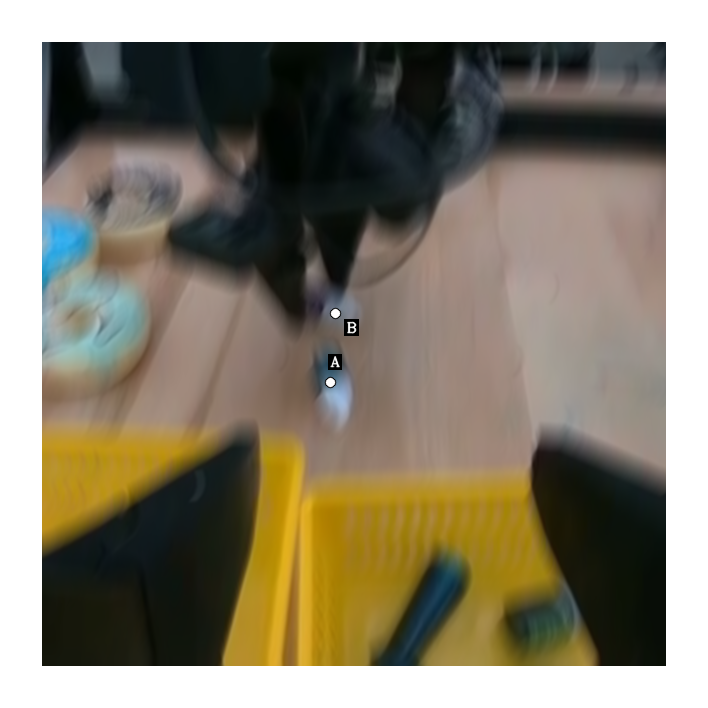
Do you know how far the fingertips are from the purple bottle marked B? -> 27.6 cm.
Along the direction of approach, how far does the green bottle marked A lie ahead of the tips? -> 20.5 cm.
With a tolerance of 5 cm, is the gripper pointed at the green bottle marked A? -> Nope.
